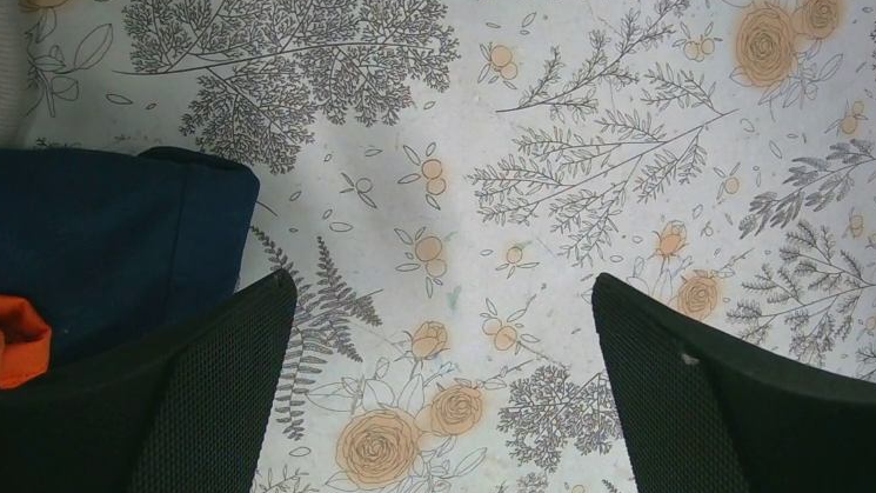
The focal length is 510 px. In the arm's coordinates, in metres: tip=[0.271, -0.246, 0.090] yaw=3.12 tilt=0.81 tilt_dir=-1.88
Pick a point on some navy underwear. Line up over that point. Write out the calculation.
Navy underwear: pixel (93, 234)
Where the gripper would land: (394, 239)
Error right in the picture ~ -0.110 m
Error up in the picture ~ 0.010 m
Picture right, in the arm's axes = (cos(yaw), sin(yaw)) = (cos(3.12), sin(3.12)) = (-1.000, 0.022)
Picture up, in the arm's axes = (-sin(yaw), cos(yaw)) = (-0.022, -1.000)
Move = error right * picture right + error up * picture up = -0.110 * (-1.000, 0.022) + 0.010 * (-0.022, -1.000) = (0.110, -0.012) m
Target = tip + move = (0.271, -0.246) + (0.110, -0.012) = (0.381, -0.258) m
Length of the move = sqrt(0.110**2 + (-0.012)**2) = 0.111 m
Lined up already (within 0.02 m)? 0.111 >= 0.02, so no
